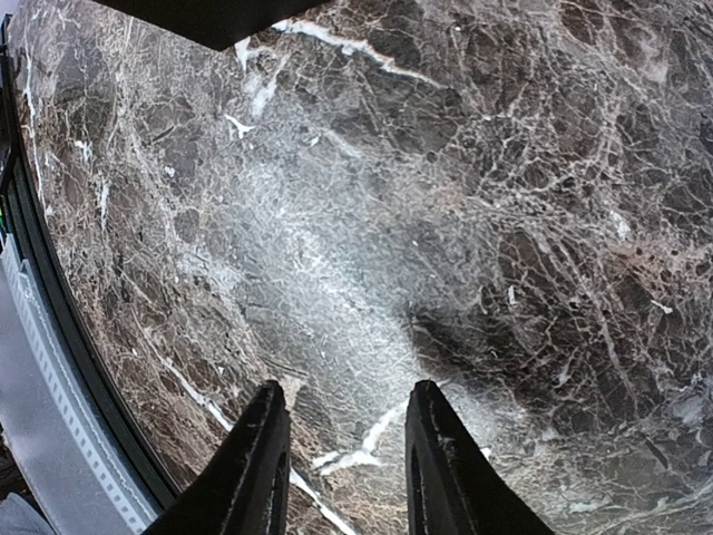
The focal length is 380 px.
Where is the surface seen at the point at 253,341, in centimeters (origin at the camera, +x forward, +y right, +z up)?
(15.3, -3.8, -3.0)

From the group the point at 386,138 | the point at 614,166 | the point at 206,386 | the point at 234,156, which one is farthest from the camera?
the point at 206,386

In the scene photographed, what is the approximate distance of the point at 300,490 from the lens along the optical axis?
0.153 m

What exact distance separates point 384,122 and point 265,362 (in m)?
0.103

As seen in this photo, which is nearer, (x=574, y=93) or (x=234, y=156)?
(x=574, y=93)

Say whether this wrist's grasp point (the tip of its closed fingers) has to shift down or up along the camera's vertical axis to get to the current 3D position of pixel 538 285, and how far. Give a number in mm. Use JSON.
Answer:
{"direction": "up", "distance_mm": 25}

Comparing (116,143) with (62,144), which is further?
(62,144)

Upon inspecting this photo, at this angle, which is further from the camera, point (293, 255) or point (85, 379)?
point (85, 379)

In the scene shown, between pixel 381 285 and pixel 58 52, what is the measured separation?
12.70 inches

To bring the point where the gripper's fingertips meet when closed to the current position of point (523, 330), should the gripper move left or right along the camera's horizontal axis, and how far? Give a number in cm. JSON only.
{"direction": "right", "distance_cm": 5.4}

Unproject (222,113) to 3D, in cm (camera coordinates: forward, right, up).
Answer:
(14.7, -5.2, 6.6)

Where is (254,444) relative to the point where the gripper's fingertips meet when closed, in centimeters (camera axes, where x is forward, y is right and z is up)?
(-2.4, -1.6, 0.2)

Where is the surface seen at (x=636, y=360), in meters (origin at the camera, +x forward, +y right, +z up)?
(0.093, 0.091, -0.029)

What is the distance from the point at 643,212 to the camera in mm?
89

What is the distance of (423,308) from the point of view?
0.398 feet

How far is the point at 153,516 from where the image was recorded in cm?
21.2

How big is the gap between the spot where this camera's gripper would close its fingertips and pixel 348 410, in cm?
6.2

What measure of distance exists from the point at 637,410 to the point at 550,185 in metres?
0.079

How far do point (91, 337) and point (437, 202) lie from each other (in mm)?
232

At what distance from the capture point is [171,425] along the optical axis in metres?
0.187

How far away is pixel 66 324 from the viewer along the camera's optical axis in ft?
0.763

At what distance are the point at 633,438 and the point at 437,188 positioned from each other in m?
0.108

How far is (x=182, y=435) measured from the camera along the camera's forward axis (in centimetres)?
18.4

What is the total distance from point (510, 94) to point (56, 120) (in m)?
0.302

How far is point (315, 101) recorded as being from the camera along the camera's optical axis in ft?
0.423

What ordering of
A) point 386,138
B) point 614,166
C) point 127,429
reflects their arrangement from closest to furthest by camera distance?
point 614,166 < point 386,138 < point 127,429

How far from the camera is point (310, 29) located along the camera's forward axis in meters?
0.126
